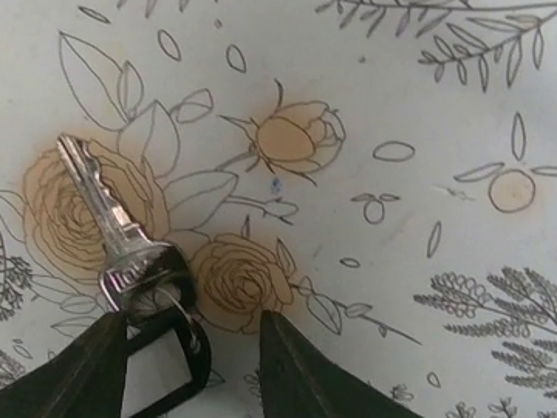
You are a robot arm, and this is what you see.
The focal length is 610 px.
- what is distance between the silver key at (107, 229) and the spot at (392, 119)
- The vector from the silver key at (107, 229) to the spot at (392, 119) has a length of 73 mm.
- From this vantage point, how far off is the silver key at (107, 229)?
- From where the picture was taken, the silver key at (107, 229) is about 151 mm away.
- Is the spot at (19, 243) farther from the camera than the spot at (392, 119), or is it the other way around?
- Between the spot at (19, 243) and the spot at (392, 119), the one lying at greater depth is the spot at (19, 243).
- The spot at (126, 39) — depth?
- The camera is separated from the spot at (126, 39) by 137 mm.
